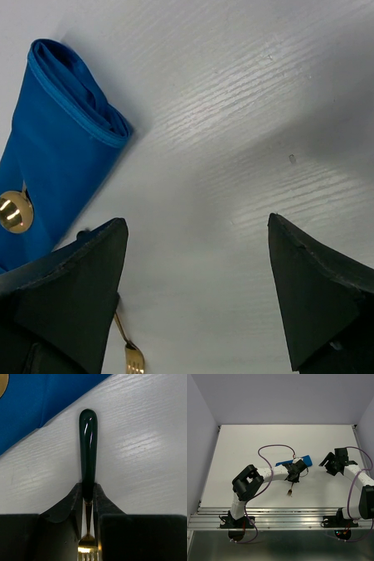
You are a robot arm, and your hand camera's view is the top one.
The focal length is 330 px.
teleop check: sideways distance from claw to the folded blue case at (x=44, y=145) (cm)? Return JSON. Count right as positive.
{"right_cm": -11.0}

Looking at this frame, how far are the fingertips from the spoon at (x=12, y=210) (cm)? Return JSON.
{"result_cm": 22.4}

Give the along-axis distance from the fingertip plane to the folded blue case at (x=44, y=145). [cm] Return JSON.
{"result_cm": 8.8}

